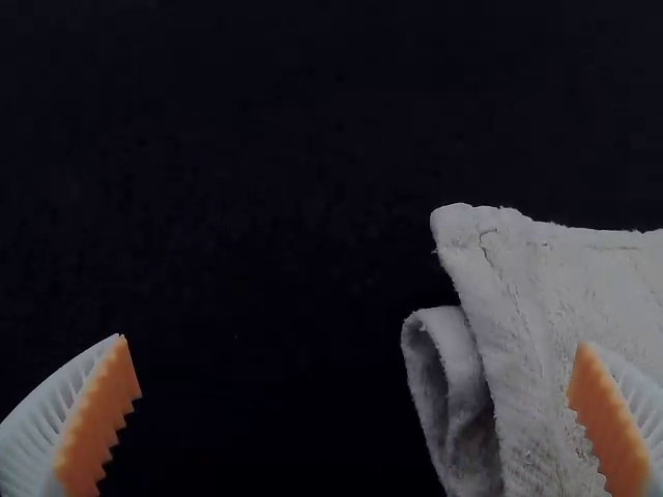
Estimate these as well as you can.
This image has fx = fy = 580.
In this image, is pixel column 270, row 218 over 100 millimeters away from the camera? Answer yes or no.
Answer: Yes
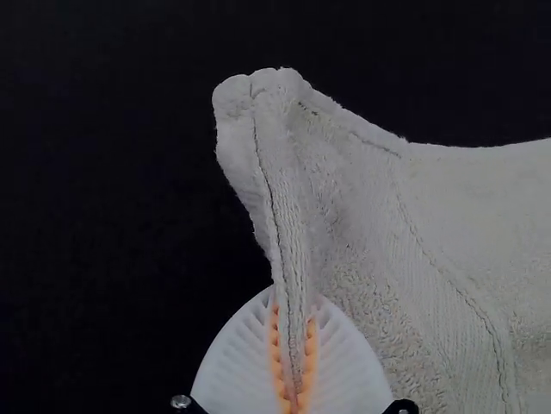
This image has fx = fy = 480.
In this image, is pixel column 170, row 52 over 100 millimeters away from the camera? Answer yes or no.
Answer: Yes
